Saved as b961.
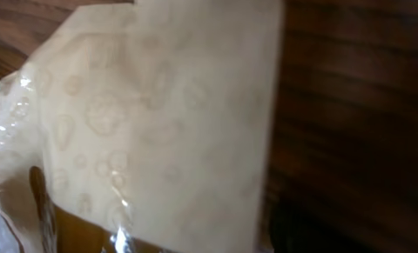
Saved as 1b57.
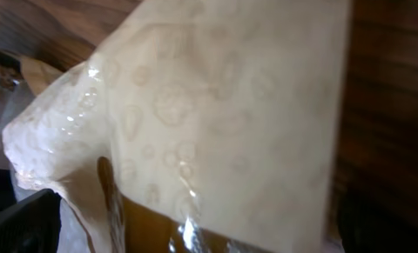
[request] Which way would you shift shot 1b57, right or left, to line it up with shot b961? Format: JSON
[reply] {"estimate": "left"}
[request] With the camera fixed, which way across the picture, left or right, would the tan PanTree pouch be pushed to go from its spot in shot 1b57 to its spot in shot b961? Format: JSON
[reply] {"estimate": "left"}
